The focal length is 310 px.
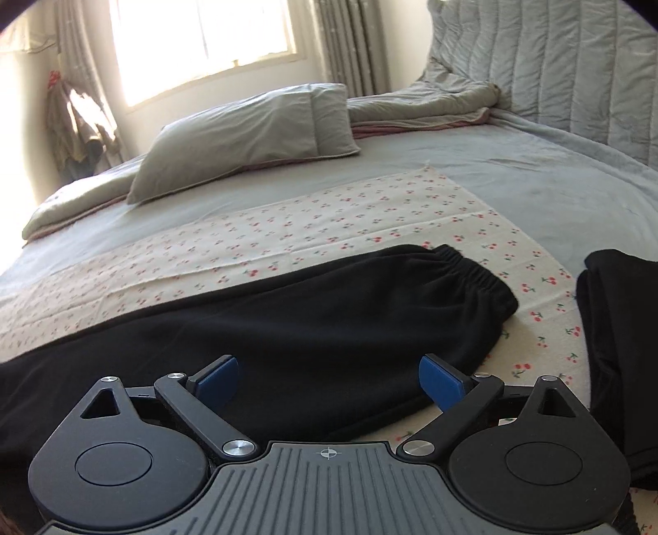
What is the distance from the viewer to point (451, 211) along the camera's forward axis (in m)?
0.407

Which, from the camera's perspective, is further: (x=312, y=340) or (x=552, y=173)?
(x=552, y=173)

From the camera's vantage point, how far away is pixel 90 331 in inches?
11.62

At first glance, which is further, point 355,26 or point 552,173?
point 355,26

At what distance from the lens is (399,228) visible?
390mm

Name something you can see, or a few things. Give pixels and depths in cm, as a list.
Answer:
- grey bed [534,181]: 46.5 cm

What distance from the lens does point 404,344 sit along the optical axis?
22.0 centimetres

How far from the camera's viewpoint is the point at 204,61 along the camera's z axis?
1.759 m

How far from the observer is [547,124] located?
67.2 centimetres

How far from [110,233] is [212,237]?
0.385 metres

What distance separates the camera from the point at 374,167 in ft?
2.014

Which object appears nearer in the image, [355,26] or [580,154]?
[580,154]

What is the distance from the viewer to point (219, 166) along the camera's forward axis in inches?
28.18

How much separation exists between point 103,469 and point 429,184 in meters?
0.544

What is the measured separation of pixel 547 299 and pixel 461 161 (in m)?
0.429

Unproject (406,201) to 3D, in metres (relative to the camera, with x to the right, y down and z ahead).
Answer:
(0.117, -0.128, 0.452)

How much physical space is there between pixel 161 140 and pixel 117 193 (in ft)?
0.964

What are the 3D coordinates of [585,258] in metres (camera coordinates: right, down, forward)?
(0.308, -0.031, 0.276)
